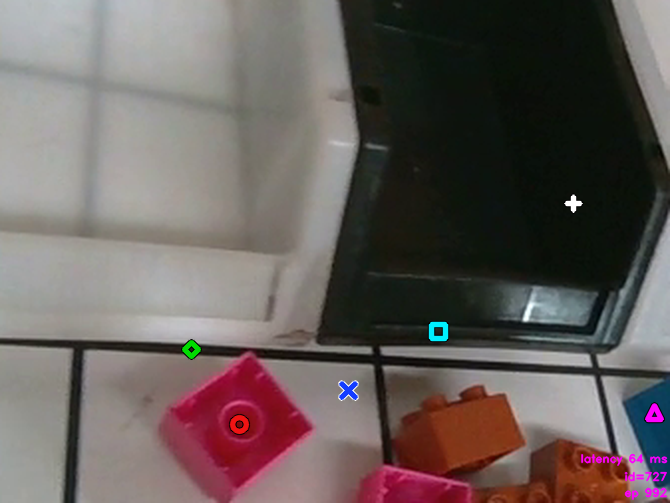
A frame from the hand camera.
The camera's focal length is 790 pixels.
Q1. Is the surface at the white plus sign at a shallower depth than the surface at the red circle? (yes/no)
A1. no

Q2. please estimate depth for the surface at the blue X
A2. ~10.8 in

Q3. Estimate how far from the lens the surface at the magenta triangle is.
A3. ~11.7 in

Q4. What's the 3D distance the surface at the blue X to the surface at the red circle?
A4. ~2.0 in

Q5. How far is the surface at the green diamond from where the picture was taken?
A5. ~10.4 in

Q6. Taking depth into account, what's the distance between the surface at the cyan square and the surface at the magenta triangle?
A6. ~4.2 in

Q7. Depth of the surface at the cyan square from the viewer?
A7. ~10.2 in

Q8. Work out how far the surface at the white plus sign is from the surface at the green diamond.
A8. ~6.2 in

